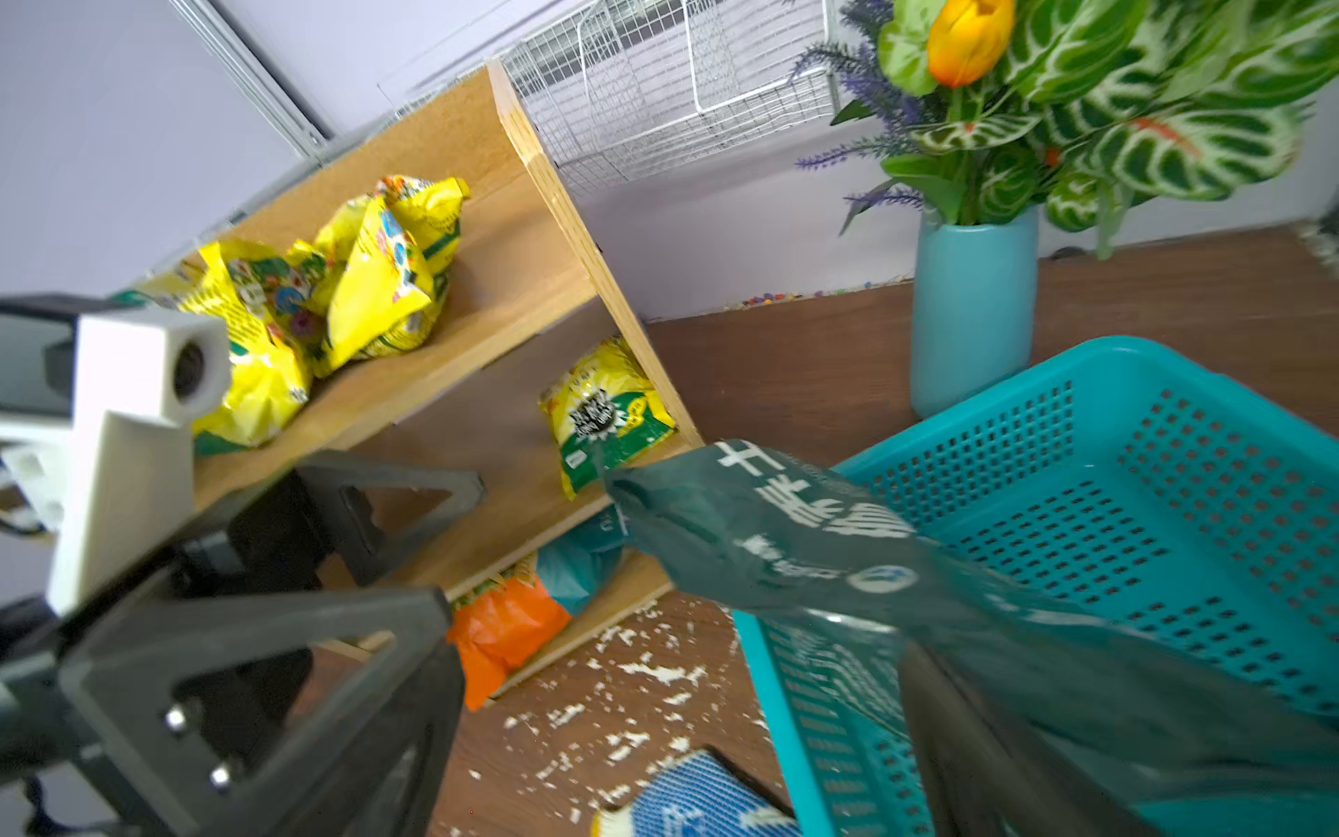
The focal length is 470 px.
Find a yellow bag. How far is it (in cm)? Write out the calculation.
Location: (388, 254)
Endpoints: (389, 178), (393, 354)
Span in pixels = sqrt((393 - 389)**2 + (354 - 178)**2) = 176 px
Real span ~ 10.4 cm
Distance from the camera = focal length * real span / span in pixels = 470 * 10.4 / 176 = 27.8 cm
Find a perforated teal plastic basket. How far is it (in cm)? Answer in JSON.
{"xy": [1118, 478], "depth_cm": 36.6}
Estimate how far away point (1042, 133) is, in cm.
23.0
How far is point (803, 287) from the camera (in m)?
0.683
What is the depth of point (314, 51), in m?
0.635
